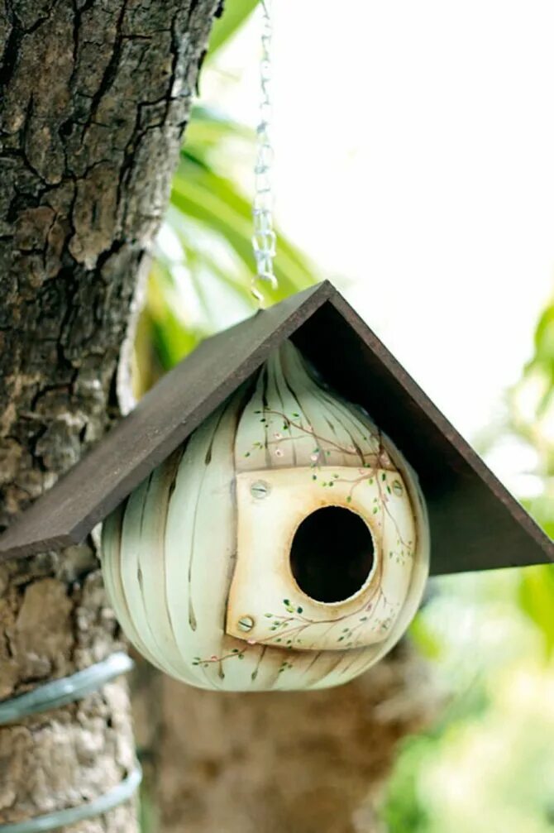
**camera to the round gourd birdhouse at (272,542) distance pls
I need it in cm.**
Approximately 57 cm

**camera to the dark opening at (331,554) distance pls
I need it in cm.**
Approximately 66 cm

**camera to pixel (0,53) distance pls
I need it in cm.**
Approximately 60 cm

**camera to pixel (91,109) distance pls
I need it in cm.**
Approximately 62 cm

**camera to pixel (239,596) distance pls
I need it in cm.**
Approximately 57 cm

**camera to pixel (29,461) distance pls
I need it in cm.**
Approximately 71 cm

